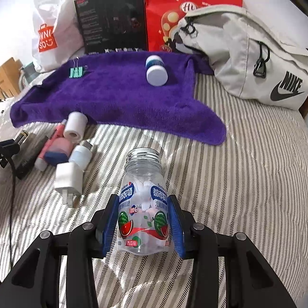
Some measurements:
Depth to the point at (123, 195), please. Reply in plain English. The point at (123, 195) sits about 0.098 metres away.
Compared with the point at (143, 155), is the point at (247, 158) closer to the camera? no
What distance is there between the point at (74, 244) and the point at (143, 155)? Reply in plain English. 0.082 metres or so.
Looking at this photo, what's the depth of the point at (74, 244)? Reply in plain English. The depth is 0.052 metres.
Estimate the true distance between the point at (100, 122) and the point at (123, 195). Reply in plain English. It comes to 0.131 metres.
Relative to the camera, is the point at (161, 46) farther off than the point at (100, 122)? yes
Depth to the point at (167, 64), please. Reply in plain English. Estimated at 0.271 metres.
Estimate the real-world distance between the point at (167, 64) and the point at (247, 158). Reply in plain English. roughly 0.241 metres
